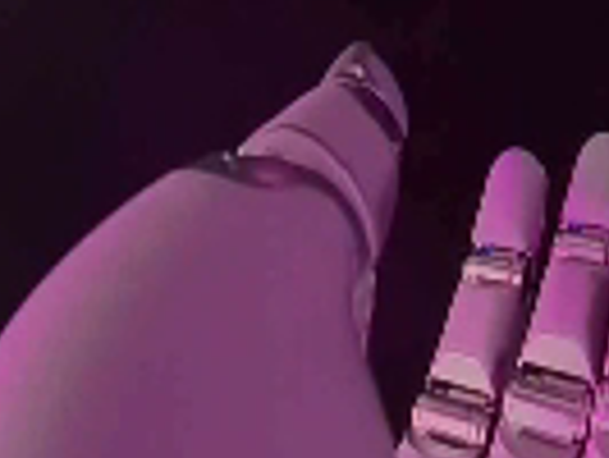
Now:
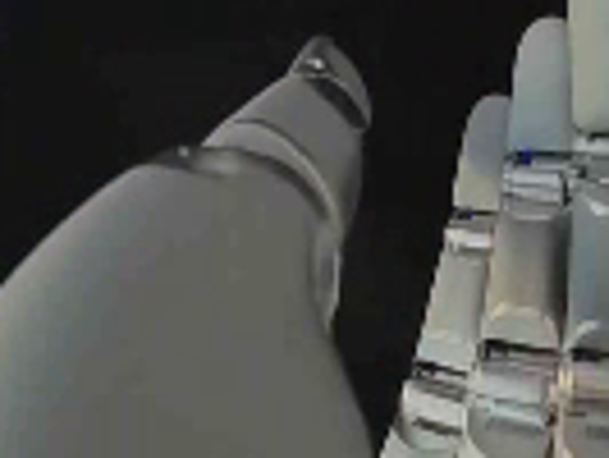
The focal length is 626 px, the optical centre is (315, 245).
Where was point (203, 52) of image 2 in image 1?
out of view
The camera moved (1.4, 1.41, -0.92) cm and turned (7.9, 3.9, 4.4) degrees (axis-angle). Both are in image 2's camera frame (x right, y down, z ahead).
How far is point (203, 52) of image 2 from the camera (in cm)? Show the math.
Same point in image 1: out of view, so can't triangulate
Estimated depth ~ 75.5 cm
